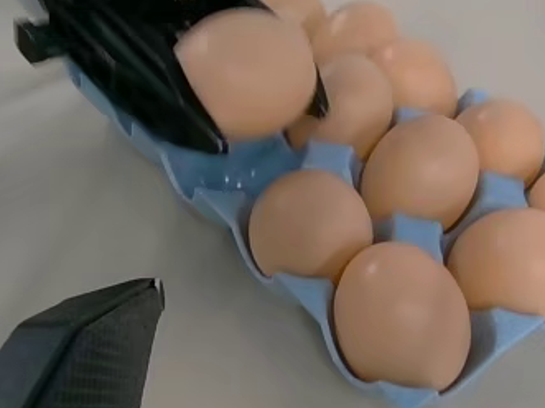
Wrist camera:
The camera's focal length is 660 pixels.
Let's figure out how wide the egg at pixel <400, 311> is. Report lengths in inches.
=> ~1.6 in
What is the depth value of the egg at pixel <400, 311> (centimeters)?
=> ~18.9 cm
